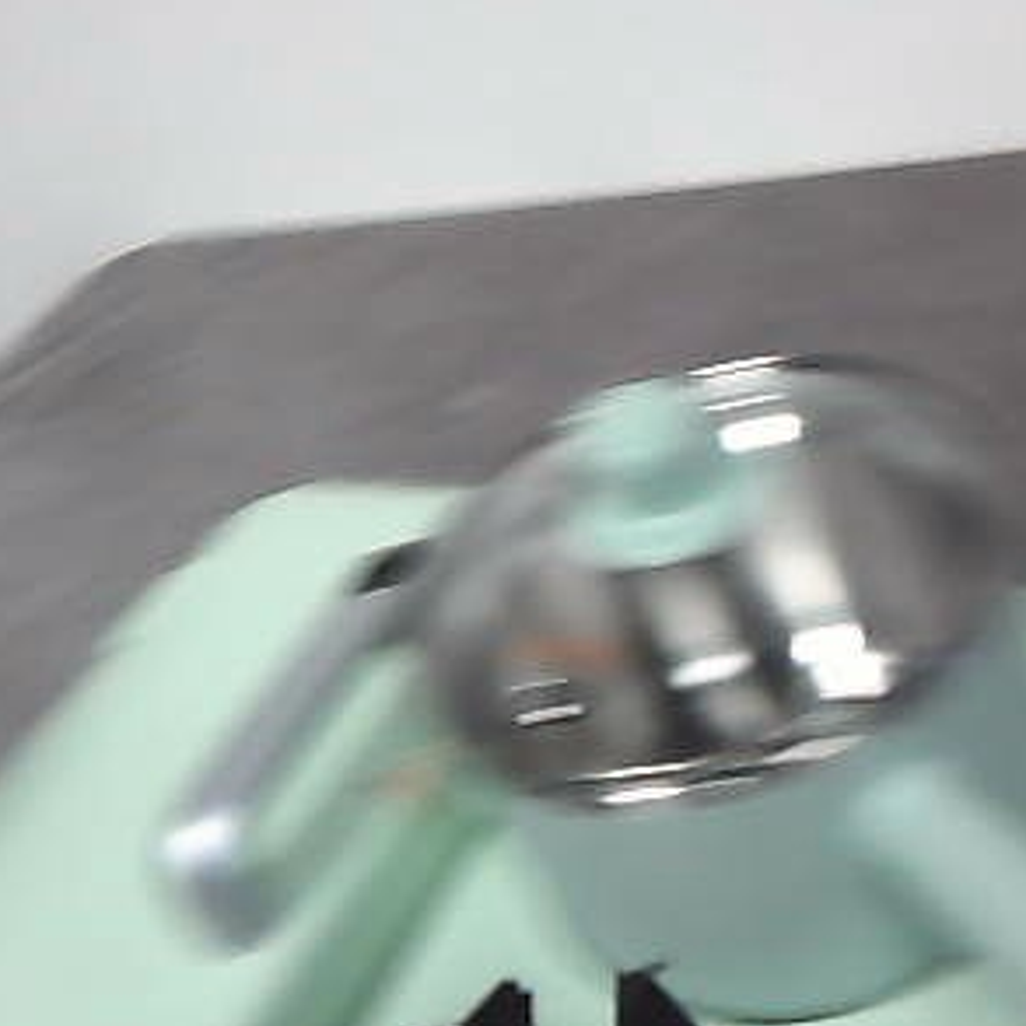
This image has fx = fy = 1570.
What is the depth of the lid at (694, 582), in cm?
38.0
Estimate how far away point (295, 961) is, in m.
0.42
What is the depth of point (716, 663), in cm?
35.5
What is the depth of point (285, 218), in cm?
103.8
